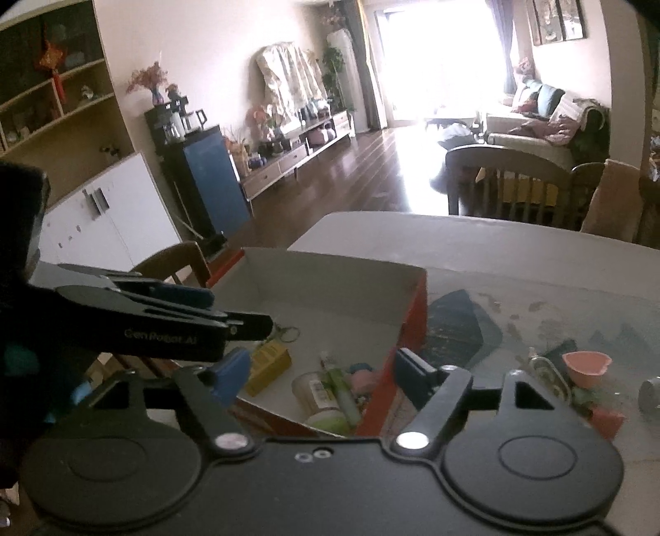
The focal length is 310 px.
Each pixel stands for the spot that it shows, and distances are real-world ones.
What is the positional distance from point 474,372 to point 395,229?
354 mm

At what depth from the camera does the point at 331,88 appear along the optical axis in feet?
12.346

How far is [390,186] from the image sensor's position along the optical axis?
102.68 inches

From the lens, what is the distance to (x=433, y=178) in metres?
2.593

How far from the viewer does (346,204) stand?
8.244 ft

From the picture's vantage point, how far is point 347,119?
12.985ft

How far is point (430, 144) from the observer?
10.268ft

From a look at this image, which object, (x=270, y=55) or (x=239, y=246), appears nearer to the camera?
(x=239, y=246)

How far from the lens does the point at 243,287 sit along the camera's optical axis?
47.2cm

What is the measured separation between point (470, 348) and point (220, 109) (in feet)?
9.832

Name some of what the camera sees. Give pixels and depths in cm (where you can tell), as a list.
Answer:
- key ring (288, 332)
- green tube (344, 396): 32.4 cm
- white bottle (319, 398): 30.6 cm
- pink heart-shaped bowl (585, 366)
- yellow carton (268, 366): 36.9 cm

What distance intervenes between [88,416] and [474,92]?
4.957 meters

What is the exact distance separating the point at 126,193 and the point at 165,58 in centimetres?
132.1

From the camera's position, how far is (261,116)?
2850 millimetres

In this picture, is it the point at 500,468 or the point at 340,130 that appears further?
the point at 340,130

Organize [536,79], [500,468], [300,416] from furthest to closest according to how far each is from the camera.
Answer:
[536,79]
[300,416]
[500,468]

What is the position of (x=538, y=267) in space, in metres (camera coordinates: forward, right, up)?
(0.433, 0.366, 0.028)

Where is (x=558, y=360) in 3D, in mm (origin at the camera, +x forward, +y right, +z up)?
(302, 300, -98)
